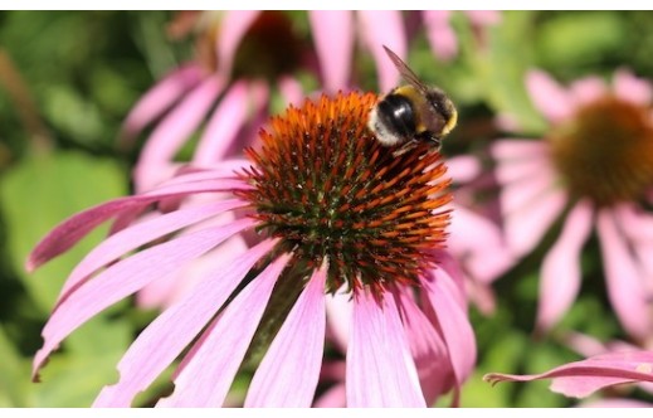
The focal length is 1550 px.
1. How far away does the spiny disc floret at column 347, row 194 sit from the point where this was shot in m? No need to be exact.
0.26 m.
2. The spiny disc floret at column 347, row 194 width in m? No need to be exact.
0.04 m.
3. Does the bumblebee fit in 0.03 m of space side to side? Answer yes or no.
Yes.
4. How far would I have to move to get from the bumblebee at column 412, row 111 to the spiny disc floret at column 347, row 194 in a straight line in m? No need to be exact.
0.02 m.
